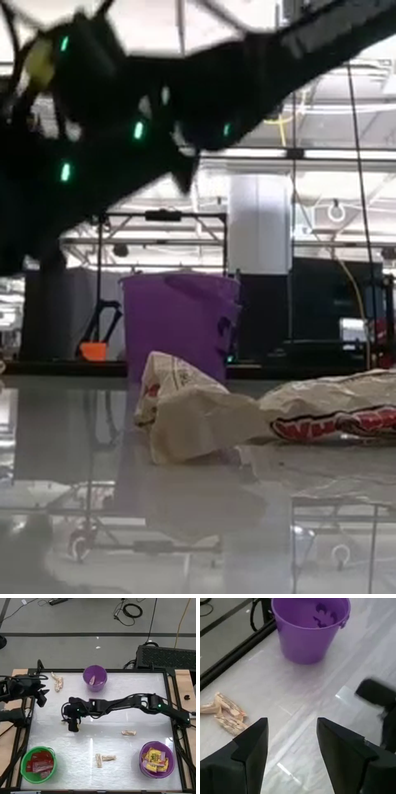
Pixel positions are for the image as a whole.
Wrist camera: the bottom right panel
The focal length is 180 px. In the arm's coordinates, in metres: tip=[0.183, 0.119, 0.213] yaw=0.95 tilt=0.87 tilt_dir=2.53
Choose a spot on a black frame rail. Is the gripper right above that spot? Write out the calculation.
Black frame rail: at (210, 680)
Spot straight below the gripper: (284, 773)
Gap right in the picture ≈ -0.160 m
Gap up in the picture ≈ 0.189 m
Picture right, in the arm's axes = (cos(yaw), sin(yaw)) = (cos(0.95), sin(0.95)) = (0.582, 0.813)
Picture up, in the arm's axes = (-sin(yaw), cos(yaw)) = (-0.813, 0.582)
Move = gap right × picture right + gap up × picture up = -0.160 × (0.582, 0.813) + 0.189 × (-0.813, 0.582) = (-0.247, -0.020) m
New position = tip + move = (0.183, 0.119) + (-0.247, -0.020) = (-0.064, 0.099) m
Length of the move = √((-0.247)² + (-0.020)²) = 0.248 m
Lined up (within 0.02 m)? 0.248 ≥ 0.02, so no
